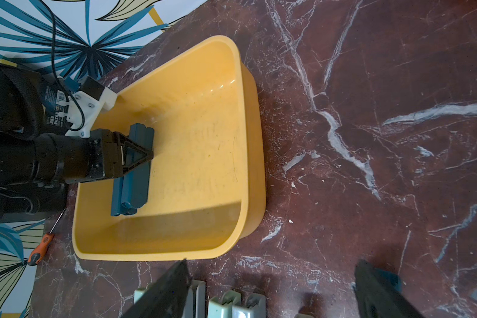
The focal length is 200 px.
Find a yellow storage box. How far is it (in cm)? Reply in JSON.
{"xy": [194, 99], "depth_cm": 35.9}
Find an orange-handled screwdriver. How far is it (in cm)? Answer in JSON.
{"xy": [36, 255], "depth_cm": 51.2}
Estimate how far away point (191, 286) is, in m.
0.276
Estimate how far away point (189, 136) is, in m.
0.350
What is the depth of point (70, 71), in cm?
58.4
